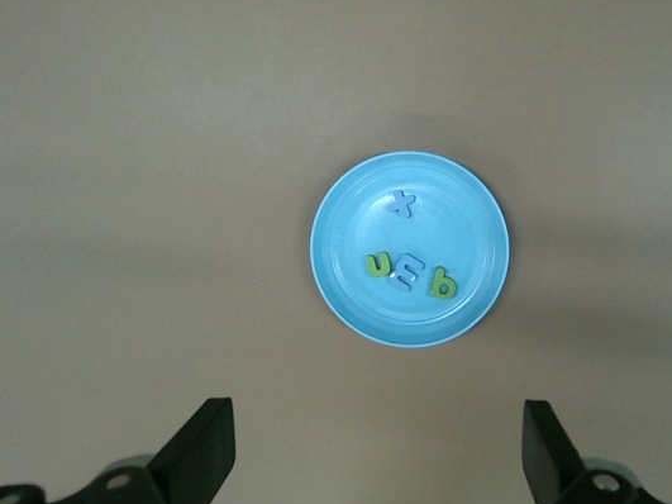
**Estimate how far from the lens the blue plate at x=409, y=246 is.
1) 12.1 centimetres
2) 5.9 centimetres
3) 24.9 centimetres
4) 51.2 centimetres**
4)

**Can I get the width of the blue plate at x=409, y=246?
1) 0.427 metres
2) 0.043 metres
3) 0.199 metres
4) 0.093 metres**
3)

